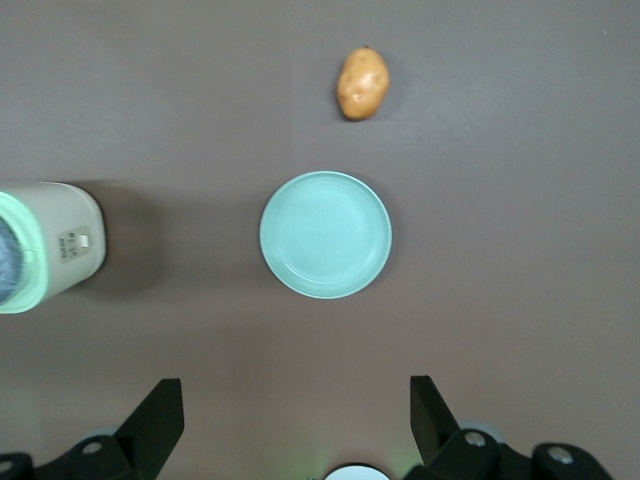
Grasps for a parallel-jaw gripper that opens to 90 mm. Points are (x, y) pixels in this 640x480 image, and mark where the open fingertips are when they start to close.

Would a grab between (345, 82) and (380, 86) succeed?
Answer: No

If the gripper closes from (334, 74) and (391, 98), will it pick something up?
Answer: Yes

